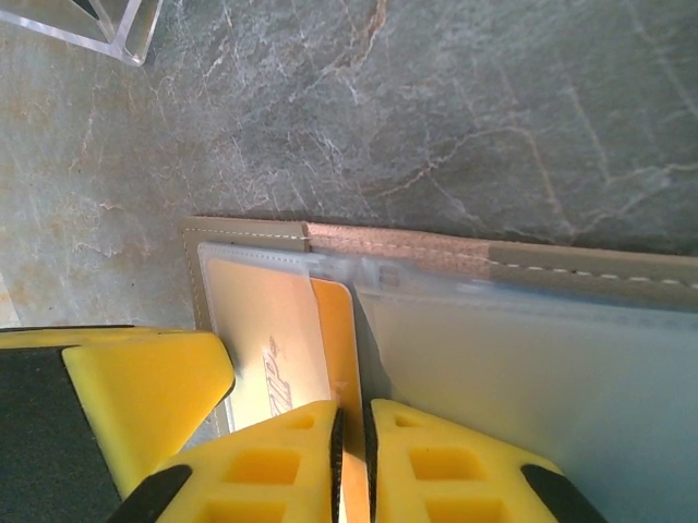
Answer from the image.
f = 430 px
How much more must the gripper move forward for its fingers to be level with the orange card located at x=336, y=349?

0.5 centimeters

